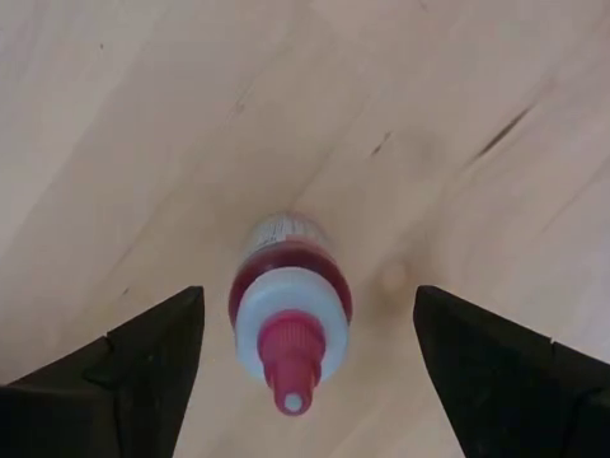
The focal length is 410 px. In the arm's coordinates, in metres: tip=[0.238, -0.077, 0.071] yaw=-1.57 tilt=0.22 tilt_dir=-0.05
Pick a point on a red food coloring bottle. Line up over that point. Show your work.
Red food coloring bottle: pixel (291, 303)
Spot straight below the gripper: (297, 305)
Gap right in the image ≈ -0.002 m
Gap up in the image ≈ 0.001 m
Image right, in the arm's axes = (cos(yaw), sin(yaw)) = (cos(-1.57), sin(-1.57)) = (0.001, -1.000)
Image up, in the arm's axes = (-sin(yaw), cos(yaw)) = (1.000, 0.001)
Move = gap right × image right + gap up × image up = -0.002 × (0.001, -1.000) + 0.001 × (1.000, 0.001) = (0.001, 0.002) m
New position = tip + move = (0.238, -0.077) + (0.001, 0.002) = (0.239, -0.075) m
Length of the move = √(0.001² + 0.002²) = 0.002 m
Lined up before the move (within 0.02 m)? 0.002 < 0.02, so yes
